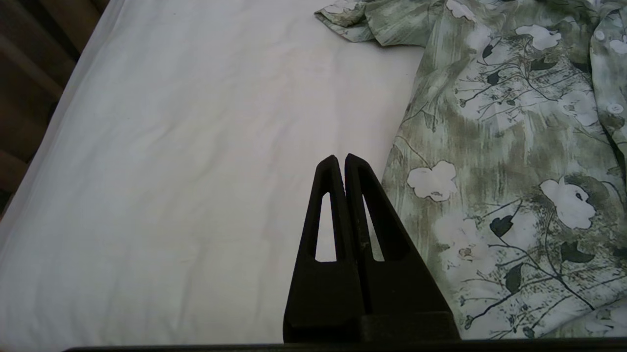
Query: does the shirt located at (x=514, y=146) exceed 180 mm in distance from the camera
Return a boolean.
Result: True
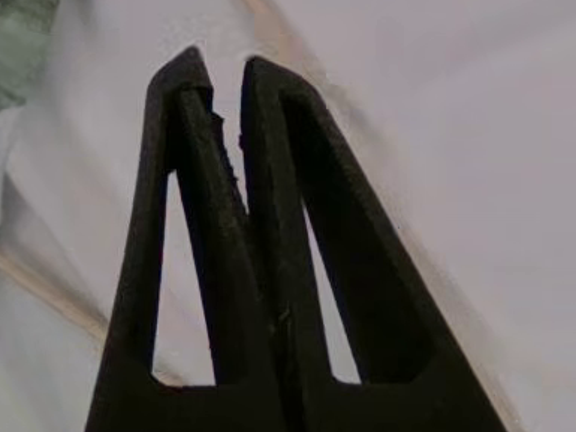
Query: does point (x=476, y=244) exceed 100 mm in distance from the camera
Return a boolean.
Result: True
